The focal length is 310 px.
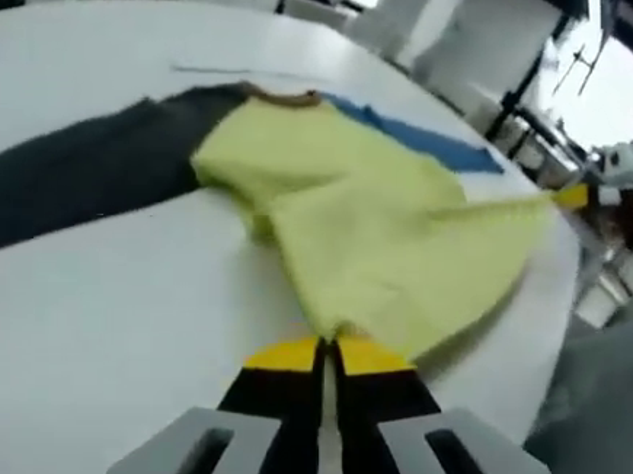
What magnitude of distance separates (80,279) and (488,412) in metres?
0.292

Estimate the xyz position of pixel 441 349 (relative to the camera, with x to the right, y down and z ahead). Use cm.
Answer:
(9.4, 8.8, 21.2)

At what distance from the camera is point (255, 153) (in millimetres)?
274

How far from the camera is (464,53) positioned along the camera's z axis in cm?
366.9

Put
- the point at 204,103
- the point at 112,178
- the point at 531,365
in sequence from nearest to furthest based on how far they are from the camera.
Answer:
the point at 112,178 → the point at 531,365 → the point at 204,103

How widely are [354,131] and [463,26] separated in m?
4.892

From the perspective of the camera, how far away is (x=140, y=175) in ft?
0.690

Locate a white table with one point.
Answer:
(66,303)

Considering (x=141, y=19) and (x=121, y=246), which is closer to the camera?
(x=121, y=246)

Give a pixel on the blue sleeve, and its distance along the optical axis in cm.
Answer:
(422, 144), 46.9 cm

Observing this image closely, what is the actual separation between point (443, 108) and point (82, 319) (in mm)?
886

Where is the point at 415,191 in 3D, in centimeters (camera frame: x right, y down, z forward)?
(11.2, -5.1, 33.5)

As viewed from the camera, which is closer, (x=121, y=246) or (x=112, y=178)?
(x=121, y=246)

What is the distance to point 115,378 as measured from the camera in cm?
12.1

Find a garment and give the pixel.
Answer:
(355, 207)

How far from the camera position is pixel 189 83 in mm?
335

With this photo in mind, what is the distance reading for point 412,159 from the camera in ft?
1.293

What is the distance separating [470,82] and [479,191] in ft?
14.673

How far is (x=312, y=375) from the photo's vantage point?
0.290ft

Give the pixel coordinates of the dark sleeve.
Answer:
(51, 179)

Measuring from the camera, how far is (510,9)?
2949 millimetres
